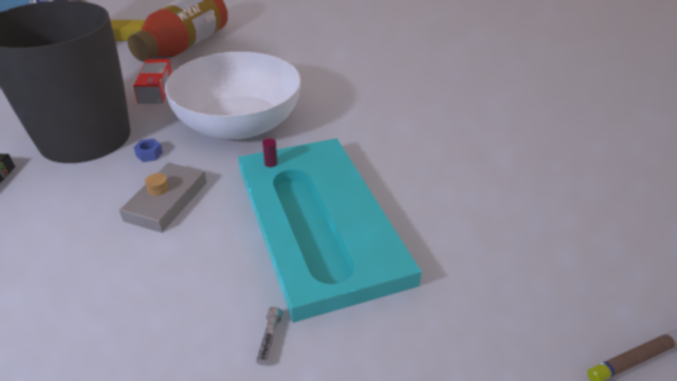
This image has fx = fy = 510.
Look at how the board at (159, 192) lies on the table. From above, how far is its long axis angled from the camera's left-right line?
about 70 degrees

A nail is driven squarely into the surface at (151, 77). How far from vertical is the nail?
about 0 degrees

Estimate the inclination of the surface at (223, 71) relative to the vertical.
about 24 degrees

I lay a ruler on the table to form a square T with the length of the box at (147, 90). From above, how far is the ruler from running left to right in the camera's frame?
about 5 degrees

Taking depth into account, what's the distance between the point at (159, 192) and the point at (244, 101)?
about 156 mm

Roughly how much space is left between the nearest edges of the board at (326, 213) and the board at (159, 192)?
about 28 mm

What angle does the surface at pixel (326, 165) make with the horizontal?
about 0 degrees

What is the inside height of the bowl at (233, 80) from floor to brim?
about 37 mm

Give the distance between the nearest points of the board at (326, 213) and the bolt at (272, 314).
about 4 mm

